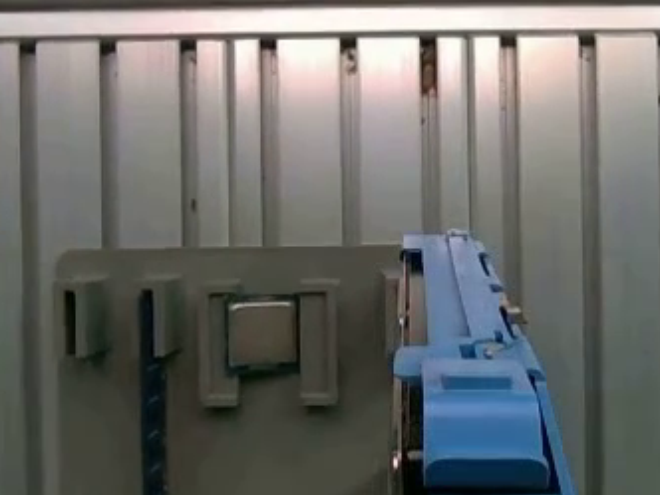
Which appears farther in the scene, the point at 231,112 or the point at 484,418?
the point at 231,112

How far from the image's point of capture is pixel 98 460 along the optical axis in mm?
400

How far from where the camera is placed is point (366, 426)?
0.39 meters

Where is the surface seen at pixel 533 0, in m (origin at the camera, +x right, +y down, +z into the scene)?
(0.103, -0.125, 0.390)

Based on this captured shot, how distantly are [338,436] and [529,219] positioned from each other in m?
0.14

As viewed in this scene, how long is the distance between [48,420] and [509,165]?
0.863 feet

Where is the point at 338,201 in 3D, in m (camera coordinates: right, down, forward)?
(0.005, -0.023, 0.395)

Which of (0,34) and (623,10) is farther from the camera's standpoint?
(0,34)

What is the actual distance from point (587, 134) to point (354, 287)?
0.14 m

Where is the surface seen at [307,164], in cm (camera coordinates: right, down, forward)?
(-1.1, -4.2, 39.8)

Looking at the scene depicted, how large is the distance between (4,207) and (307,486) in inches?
8.03

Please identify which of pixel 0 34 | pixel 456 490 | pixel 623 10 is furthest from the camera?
pixel 0 34

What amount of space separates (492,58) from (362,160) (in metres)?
0.08

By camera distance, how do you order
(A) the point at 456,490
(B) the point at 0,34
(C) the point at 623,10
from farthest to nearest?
(B) the point at 0,34 → (C) the point at 623,10 → (A) the point at 456,490

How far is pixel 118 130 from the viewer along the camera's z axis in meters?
0.41

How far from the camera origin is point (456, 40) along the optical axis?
391 millimetres

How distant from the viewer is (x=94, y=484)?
40.0 centimetres

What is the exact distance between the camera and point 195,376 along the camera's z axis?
1.291 ft

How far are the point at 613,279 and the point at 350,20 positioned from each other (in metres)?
0.18

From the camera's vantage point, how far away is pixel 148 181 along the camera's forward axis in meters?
0.41

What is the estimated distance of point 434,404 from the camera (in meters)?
0.11

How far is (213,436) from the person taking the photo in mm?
394
